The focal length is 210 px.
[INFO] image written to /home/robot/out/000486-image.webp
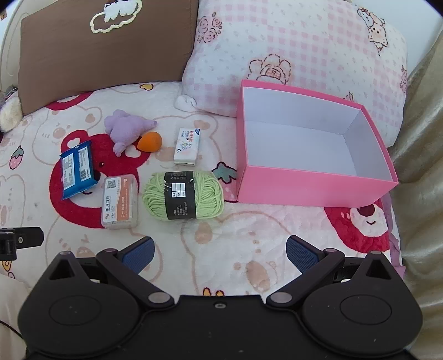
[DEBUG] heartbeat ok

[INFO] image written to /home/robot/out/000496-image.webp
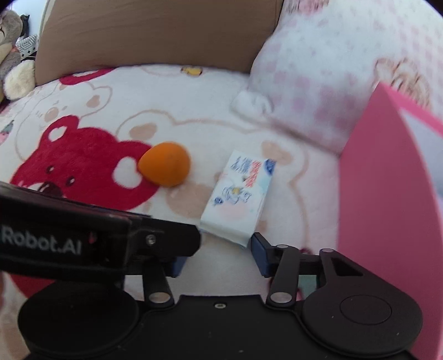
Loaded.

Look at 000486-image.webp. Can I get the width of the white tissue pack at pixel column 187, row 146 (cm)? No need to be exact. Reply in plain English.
Approximately 4 centimeters.
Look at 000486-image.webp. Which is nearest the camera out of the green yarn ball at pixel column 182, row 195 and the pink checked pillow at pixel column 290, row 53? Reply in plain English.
The green yarn ball sits closer.
